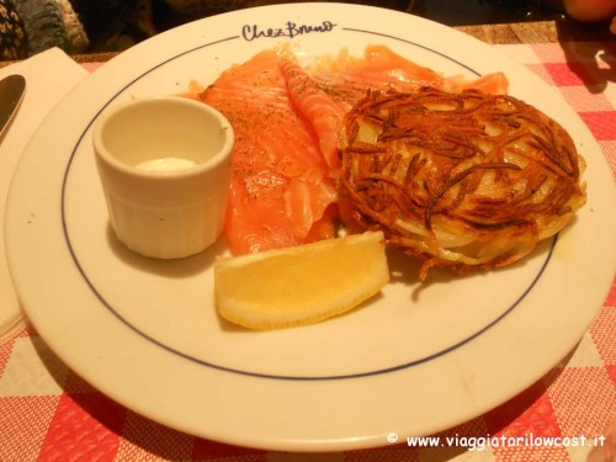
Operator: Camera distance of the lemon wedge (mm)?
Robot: 331 millimeters
